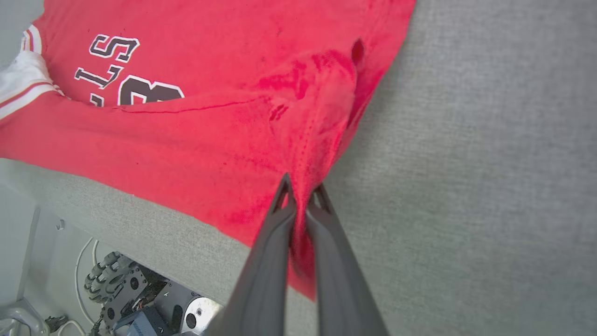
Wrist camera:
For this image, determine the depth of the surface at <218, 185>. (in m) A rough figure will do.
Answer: About 0.15 m from the camera.
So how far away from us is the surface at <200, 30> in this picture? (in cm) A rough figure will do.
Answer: Its depth is about 17 cm.
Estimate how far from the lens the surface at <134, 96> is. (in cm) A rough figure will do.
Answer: Its depth is about 19 cm.
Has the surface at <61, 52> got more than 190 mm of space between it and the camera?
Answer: Yes
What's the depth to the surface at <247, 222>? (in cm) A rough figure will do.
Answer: Somewhere near 15 cm.
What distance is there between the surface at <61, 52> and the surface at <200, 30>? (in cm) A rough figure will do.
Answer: That's roughly 21 cm.
